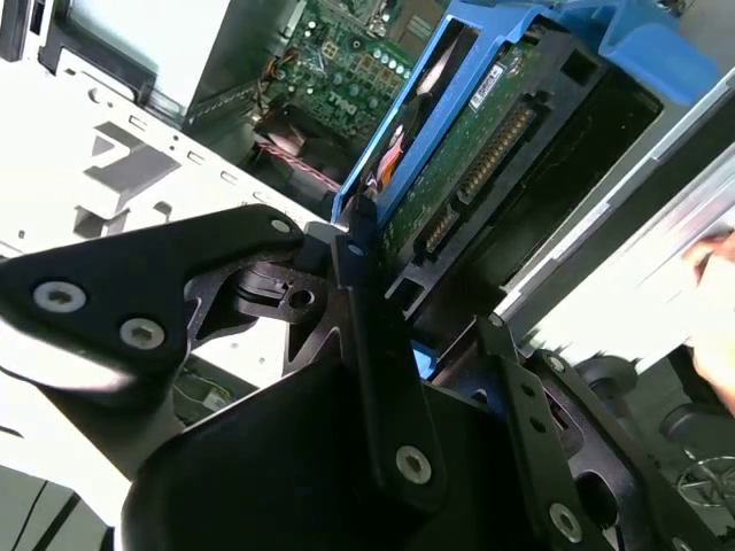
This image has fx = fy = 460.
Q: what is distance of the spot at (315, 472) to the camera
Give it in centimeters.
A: approximately 6.6 cm
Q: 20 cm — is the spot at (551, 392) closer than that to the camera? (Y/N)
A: Y
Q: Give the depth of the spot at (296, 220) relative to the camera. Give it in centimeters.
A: approximately 28.1 cm
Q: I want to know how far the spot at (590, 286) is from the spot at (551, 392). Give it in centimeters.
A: approximately 40.5 cm
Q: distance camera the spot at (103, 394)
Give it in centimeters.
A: approximately 6.5 cm
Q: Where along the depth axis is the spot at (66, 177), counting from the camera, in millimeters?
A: approximately 485 mm
